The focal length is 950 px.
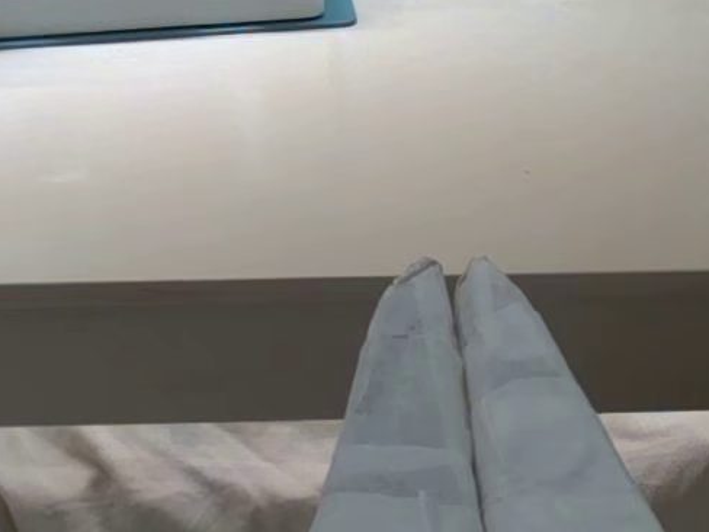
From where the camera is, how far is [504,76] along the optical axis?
0.619 meters

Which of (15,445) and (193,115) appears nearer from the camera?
(193,115)

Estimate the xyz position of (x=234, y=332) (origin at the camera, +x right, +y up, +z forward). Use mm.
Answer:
(-59, -33, 466)

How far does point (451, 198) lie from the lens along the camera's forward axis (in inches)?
19.68

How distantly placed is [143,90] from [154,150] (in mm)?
81

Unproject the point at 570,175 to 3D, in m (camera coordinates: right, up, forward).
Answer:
(0.117, 0.049, 0.516)

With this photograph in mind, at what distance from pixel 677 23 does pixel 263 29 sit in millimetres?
294

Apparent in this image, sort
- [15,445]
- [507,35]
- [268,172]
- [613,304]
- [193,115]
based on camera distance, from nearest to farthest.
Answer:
[613,304] < [268,172] < [193,115] < [507,35] < [15,445]

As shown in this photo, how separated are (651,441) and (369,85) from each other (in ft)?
1.186

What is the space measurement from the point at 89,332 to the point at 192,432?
0.334 m

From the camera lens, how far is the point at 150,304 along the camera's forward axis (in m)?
0.455

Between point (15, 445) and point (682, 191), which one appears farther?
point (15, 445)

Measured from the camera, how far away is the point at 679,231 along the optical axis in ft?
1.547

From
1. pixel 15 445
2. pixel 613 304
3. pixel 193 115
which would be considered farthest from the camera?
pixel 15 445

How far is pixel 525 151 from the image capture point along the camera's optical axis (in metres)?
0.538

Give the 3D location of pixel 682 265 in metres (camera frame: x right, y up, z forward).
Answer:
(0.156, 0.000, 0.449)

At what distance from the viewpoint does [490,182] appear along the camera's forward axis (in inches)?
20.18

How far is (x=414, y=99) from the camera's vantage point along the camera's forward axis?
0.595 meters

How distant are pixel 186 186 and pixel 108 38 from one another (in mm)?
216

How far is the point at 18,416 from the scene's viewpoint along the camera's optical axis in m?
0.505

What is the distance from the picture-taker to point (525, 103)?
58.8 cm

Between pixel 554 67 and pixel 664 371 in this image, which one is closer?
pixel 664 371

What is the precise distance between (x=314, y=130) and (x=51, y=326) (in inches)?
7.67
